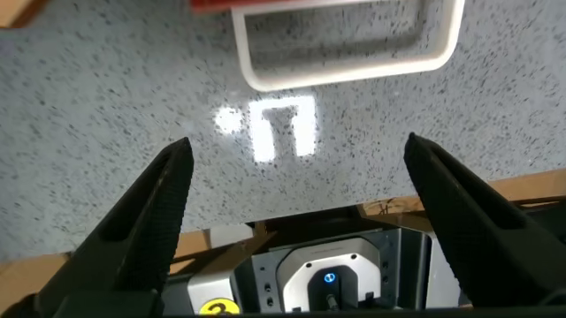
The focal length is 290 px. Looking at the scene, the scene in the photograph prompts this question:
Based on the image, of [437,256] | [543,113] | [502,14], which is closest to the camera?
[502,14]

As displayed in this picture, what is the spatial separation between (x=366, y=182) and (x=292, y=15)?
16.6cm

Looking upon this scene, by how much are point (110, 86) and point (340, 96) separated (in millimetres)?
179

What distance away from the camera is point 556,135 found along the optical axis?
287 millimetres

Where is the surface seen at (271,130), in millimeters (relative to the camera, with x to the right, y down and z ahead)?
(-5, -23, 243)

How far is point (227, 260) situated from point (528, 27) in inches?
15.12

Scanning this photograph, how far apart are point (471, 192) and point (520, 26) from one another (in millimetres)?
233

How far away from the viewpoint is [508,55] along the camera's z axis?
9.52 inches

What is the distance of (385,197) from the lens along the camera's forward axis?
11.52 inches

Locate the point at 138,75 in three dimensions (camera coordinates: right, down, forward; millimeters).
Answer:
(-102, -61, 209)

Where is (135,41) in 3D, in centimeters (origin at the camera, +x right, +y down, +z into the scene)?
(-9.9, -8.2, 19.9)

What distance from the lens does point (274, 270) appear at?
1.241 feet

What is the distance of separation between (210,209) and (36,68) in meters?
0.169

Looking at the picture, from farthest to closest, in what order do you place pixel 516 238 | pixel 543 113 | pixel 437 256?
pixel 437 256, pixel 543 113, pixel 516 238

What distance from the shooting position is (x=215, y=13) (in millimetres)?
198

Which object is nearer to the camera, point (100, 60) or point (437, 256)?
point (100, 60)

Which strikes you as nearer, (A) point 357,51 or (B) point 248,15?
(B) point 248,15

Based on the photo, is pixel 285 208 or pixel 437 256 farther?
pixel 437 256

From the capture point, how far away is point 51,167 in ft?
0.752

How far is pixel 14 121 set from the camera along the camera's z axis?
210 mm

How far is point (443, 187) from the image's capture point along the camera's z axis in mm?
93

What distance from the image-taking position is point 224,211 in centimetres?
27.2

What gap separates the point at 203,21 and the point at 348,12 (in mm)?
106
